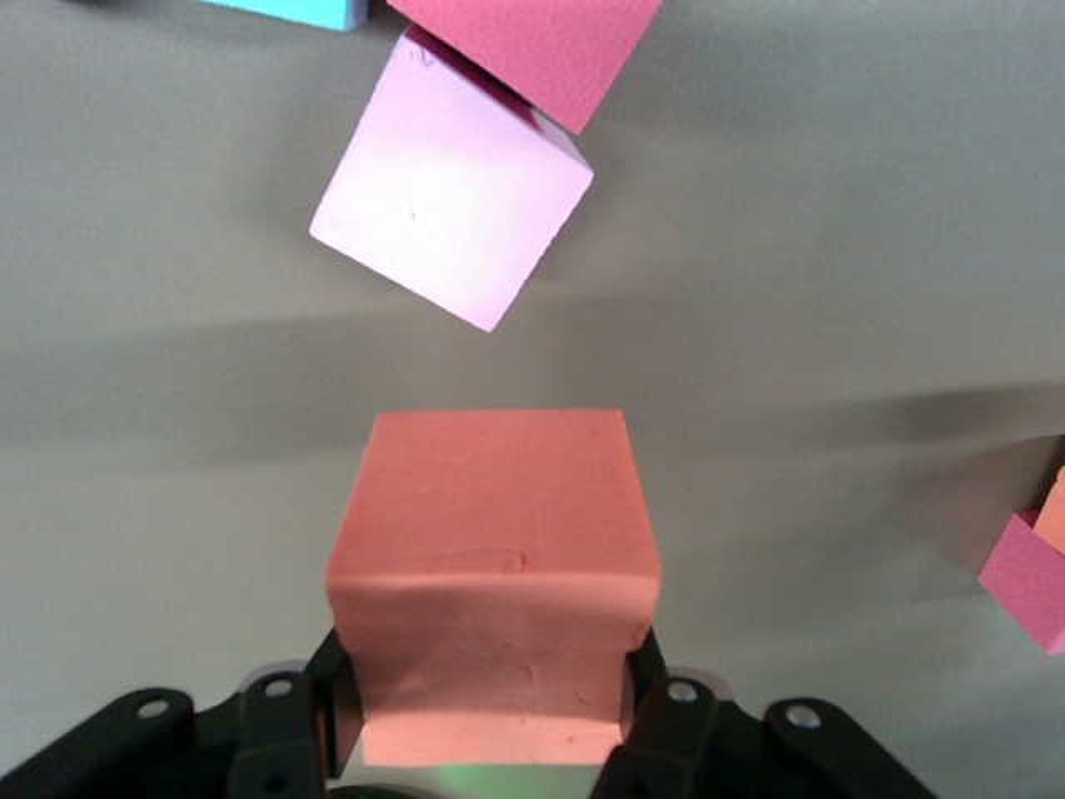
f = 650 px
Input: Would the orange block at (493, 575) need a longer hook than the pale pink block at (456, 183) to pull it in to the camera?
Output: no
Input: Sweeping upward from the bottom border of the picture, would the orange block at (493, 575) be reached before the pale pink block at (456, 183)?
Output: yes
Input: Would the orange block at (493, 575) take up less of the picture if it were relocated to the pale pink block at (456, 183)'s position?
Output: yes
